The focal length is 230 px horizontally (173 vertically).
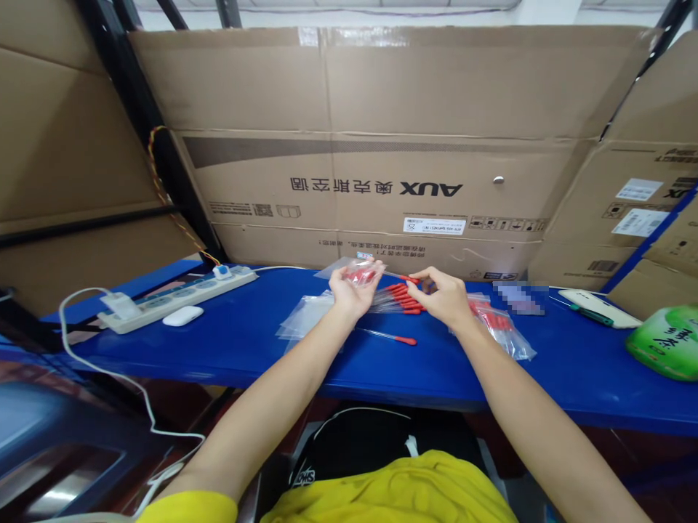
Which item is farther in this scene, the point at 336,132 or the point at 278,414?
the point at 336,132

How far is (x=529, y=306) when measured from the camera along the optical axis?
19.83 inches

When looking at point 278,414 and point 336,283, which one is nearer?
point 278,414

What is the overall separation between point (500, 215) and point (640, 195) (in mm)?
290

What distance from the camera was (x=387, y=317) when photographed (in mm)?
498

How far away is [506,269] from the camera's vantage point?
1.938ft

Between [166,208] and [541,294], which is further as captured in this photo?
[166,208]

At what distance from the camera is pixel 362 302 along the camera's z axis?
0.421 m

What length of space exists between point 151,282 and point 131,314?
0.596ft

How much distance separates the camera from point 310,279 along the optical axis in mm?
733

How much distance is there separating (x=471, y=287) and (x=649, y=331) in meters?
0.367

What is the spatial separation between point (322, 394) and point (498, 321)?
0.398 m

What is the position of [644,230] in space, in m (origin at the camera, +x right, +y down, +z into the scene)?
(0.693, -0.098, 0.453)

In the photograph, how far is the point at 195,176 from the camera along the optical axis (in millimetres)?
620

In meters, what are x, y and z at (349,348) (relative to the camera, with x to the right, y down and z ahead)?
(0.004, 0.223, 0.451)

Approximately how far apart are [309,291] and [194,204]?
42.2 cm

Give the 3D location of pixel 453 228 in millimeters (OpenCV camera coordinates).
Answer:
(256, -106, 534)

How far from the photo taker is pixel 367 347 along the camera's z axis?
43.7 centimetres

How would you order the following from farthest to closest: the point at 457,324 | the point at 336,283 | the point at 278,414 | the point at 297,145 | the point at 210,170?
the point at 210,170 → the point at 297,145 → the point at 336,283 → the point at 457,324 → the point at 278,414

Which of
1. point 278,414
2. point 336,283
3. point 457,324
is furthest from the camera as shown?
point 336,283

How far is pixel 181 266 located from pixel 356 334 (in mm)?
556

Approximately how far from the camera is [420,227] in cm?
55.2

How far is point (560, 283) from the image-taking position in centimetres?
58.3
